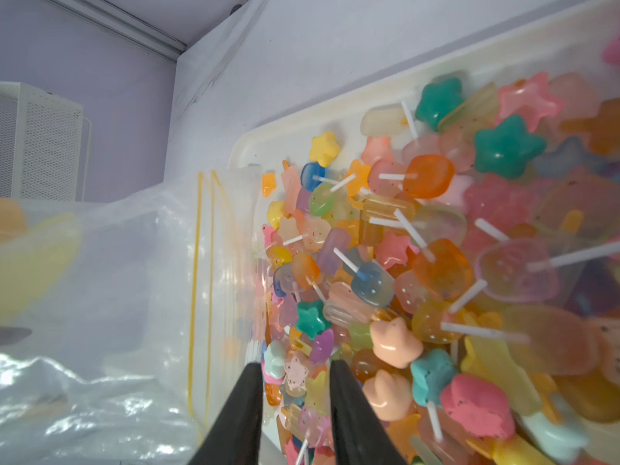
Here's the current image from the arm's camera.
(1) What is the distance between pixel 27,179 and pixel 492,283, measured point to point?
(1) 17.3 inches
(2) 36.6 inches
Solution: 1
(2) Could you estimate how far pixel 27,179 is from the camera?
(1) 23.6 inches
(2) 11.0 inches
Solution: 2
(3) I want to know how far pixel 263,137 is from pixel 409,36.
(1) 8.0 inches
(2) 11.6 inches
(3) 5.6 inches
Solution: 3
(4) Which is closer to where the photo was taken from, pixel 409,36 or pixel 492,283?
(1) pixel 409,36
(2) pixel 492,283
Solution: 2
